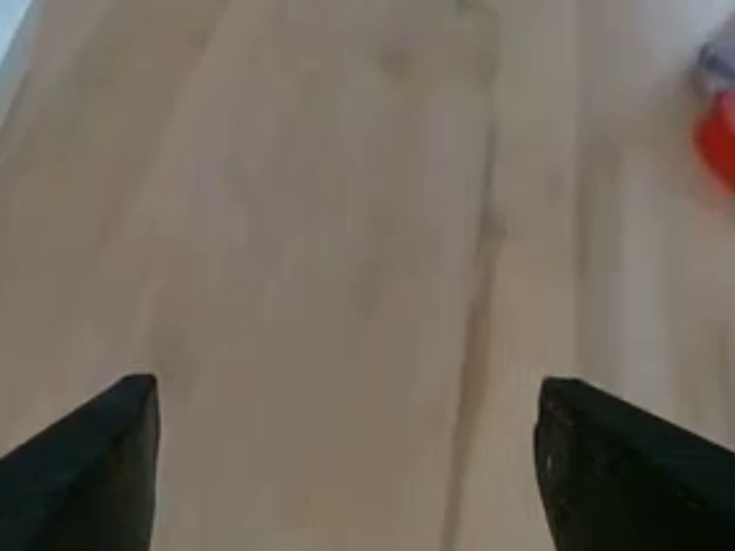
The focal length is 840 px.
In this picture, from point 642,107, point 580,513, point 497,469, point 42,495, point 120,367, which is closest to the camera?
point 42,495

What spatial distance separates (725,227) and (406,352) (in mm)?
214

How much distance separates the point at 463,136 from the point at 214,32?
12.8cm

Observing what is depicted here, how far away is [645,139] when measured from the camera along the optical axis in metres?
0.467

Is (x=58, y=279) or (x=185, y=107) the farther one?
(x=185, y=107)

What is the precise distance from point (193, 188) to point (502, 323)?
13.4 cm

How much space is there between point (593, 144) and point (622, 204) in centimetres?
4.0

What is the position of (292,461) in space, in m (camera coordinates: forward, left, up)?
(0.275, 0.025, -0.060)

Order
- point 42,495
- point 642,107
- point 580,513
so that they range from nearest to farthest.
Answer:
1. point 42,495
2. point 580,513
3. point 642,107

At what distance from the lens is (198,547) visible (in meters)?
0.246

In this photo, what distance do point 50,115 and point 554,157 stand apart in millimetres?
242

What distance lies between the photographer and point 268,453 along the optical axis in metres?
0.273

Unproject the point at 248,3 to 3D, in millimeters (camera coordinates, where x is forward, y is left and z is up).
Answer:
(406, 59, 133)

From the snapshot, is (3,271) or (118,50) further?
(118,50)

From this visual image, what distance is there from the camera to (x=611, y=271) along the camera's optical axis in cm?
39.2

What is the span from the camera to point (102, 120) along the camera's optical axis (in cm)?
32.6

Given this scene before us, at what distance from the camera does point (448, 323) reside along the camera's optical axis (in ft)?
1.100

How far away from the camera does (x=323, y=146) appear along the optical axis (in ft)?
1.205

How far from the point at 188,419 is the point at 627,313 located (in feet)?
0.671

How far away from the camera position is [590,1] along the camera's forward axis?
1.757 feet

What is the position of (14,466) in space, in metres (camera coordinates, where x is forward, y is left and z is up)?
(0.075, 0.033, -0.018)

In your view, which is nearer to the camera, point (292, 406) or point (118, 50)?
point (292, 406)

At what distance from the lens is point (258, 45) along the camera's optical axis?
390 mm
